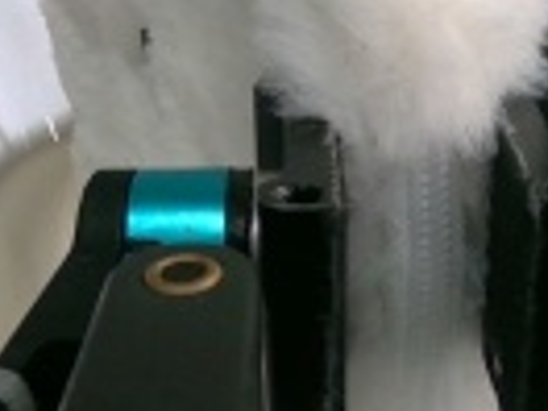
<question>How do point <267, 114> and point <10, 408> compare, which is closer to the camera?
A: point <267, 114>
B: point <10, 408></question>
<answer>B</answer>
<question>Which is nearer to us in this shot, point <209, 80> or point <176, 334>?
A: point <176, 334>
B: point <209, 80></question>
<answer>A</answer>
<question>What's the z-distance of point <371, 126> from the camera?
A: 10.1 cm
B: 6.8 cm</question>
<answer>A</answer>
<question>Estimate how far from the lens point <462, 10> is.
A: 2.9 cm
B: 10.0 cm
C: 1.5 cm
D: 5.3 cm</question>
<answer>B</answer>
<question>How far is point <10, 408> away from point <226, 396>? Measure in centimeters.</question>
<answer>1.8 cm.</answer>
<question>How far away from the viewer does point <226, 396> sit?
A: 2.6 cm
B: 4.0 cm
C: 9.5 cm
D: 6.1 cm</question>
<answer>D</answer>
<question>Please compute the straight-line distance between point <176, 334> and point <371, 126>.
A: 4.2 cm
B: 8.4 cm
C: 2.1 cm
D: 17.0 cm</question>
<answer>A</answer>
